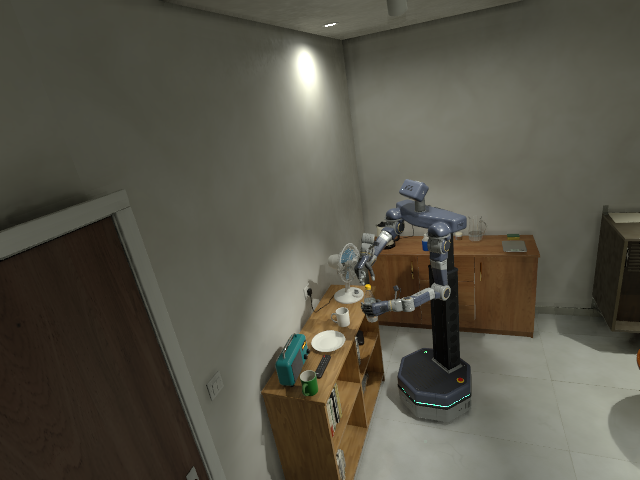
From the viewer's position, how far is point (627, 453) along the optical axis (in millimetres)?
2199

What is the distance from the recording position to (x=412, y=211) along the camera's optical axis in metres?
2.272

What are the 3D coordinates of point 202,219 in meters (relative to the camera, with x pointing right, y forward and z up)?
(-0.478, 1.532, 0.083)

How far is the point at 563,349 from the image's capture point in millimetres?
3048

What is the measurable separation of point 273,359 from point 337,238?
4.129 ft

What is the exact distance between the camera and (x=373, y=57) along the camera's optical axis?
3.165m

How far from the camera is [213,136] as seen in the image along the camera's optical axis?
5.253ft

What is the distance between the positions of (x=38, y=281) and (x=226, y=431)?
1133mm

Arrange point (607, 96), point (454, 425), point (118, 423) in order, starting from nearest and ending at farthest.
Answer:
point (118, 423) → point (454, 425) → point (607, 96)

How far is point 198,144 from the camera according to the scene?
1513mm

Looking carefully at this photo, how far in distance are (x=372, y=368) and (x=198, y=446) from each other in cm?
189.7

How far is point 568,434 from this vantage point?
2.365 meters

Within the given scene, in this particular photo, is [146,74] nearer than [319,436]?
Yes

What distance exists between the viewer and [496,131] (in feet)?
10.056

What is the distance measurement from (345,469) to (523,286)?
1.969 meters

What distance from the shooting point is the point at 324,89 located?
281.1 cm

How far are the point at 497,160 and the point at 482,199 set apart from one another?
0.353 m

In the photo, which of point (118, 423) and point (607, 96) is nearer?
point (118, 423)

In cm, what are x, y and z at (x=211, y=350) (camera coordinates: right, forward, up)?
(-45.5, 157.9, -46.3)

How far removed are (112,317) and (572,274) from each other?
3.585 metres

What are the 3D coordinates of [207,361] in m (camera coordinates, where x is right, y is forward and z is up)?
(-0.464, 1.555, -0.502)

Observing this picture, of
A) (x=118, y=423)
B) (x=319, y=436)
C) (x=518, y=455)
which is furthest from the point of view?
(x=518, y=455)

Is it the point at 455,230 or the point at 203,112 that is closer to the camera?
the point at 203,112
